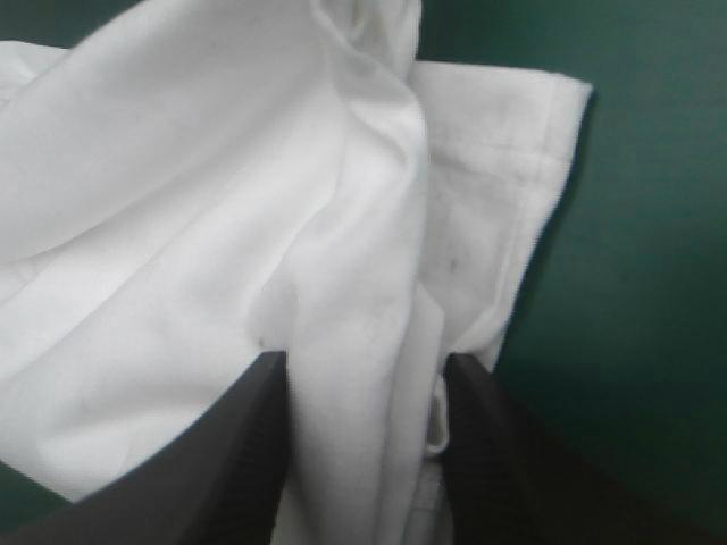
Could you tell me how far apart the point at (172,170) and the spot at pixel (629,149) really are, in centimetres? 11.6
Which of the spot at pixel (256,417) or the spot at pixel (347,77) is the shorter distance from the camera? spot at pixel (256,417)
Distance of the point at (172,170) from the lens, in centimetres? 15.8
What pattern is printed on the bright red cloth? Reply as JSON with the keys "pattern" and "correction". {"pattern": null, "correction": "The cloth is white, not bright red, and no printed pattern can be seen on it."}
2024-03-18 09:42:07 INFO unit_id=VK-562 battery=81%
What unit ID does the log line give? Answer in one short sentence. The unit ID in the log line is VK-562.
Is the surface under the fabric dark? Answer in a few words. Yes, it's dark green.
how far away is the spot at pixel (629,149) from the camera in this shot
In centimetres, please. 10.5
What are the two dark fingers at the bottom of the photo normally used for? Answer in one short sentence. They are normally used for gripping and holding things.
